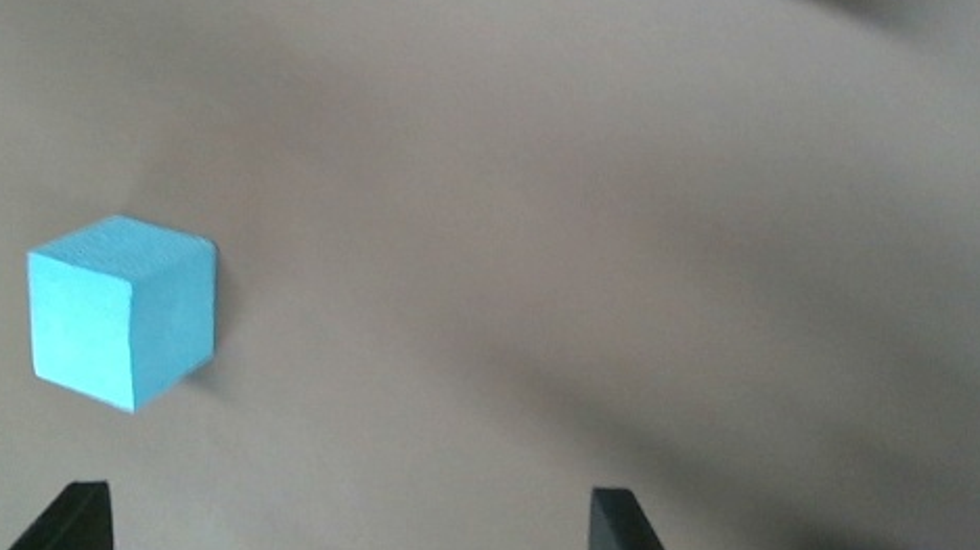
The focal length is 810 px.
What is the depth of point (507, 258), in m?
0.336
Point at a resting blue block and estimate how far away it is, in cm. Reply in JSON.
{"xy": [124, 285], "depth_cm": 34.1}
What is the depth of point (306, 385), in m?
0.393
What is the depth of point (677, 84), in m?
0.295
